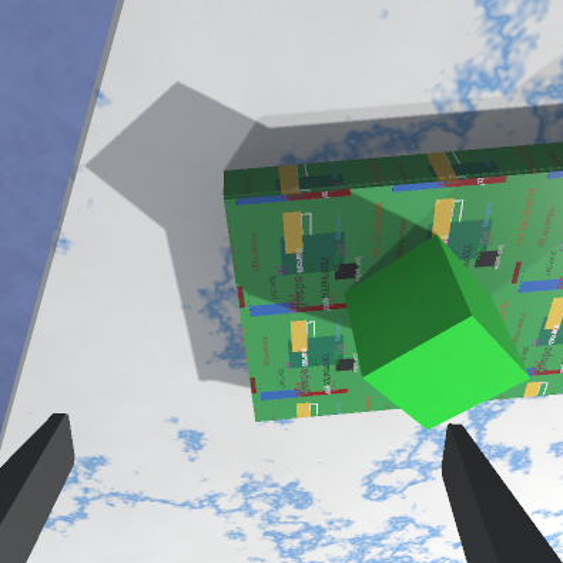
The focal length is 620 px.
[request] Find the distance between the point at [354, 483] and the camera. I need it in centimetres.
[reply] It's roughly 34.6 cm from the lens.
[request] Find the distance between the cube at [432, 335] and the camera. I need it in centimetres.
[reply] It's roughly 18.7 cm from the lens.
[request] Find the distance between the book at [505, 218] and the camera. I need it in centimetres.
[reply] It's roughly 20.9 cm from the lens.
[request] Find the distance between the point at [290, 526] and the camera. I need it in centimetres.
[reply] It's roughly 37.4 cm from the lens.
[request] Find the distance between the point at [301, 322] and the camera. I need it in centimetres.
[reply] It's roughly 23.6 cm from the lens.
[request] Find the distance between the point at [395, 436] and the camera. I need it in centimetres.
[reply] It's roughly 31.9 cm from the lens.
